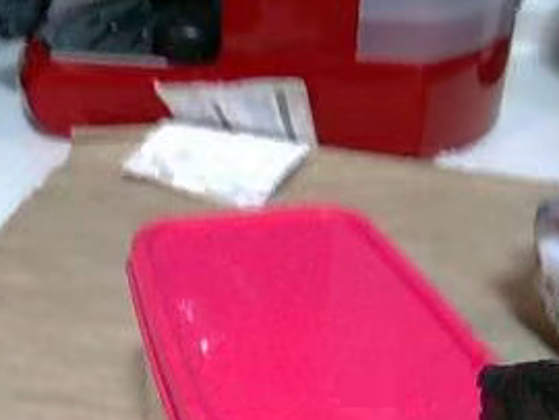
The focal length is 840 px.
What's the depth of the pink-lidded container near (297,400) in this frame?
149 millimetres
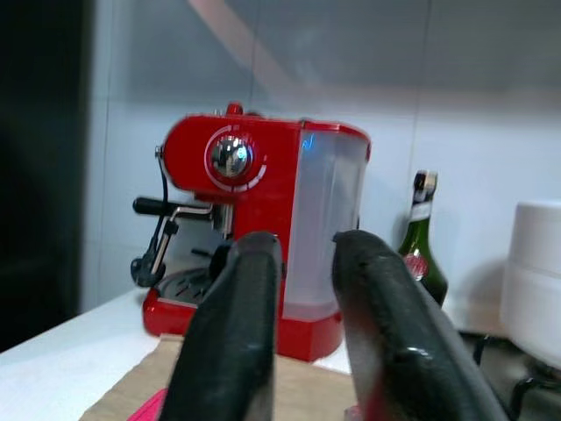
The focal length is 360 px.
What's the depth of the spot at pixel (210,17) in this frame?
625 millimetres
